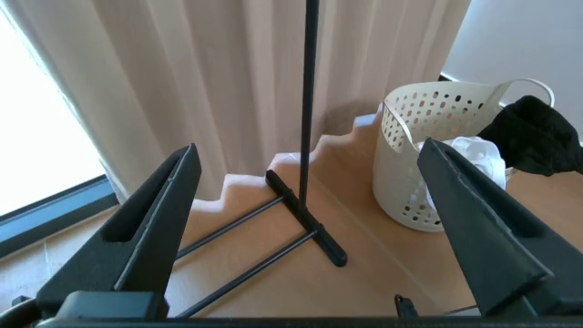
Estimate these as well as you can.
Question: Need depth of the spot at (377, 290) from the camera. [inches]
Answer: 34.1

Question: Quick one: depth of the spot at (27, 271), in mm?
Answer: 887

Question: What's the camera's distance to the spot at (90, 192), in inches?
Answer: 39.7

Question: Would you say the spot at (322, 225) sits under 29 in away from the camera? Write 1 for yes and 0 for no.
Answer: 0

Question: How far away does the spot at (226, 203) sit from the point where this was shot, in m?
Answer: 1.071

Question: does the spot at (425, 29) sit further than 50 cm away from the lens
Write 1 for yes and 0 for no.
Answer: 1

